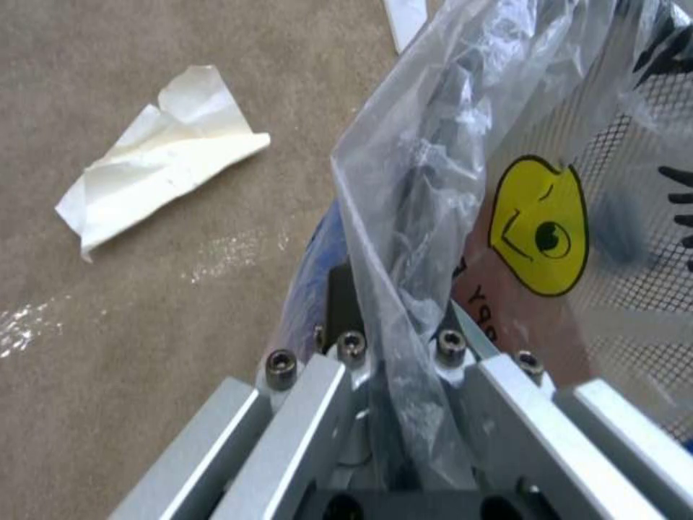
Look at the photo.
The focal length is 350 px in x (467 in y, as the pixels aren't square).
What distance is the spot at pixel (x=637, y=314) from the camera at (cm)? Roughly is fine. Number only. 18
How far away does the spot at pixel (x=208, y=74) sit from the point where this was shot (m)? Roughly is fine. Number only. 0.46
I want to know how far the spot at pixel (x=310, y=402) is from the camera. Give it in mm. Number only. 80
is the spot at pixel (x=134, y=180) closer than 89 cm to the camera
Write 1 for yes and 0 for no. 1
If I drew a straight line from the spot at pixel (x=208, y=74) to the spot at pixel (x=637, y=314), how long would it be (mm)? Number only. 477
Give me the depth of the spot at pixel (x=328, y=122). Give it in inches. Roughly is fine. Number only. 23
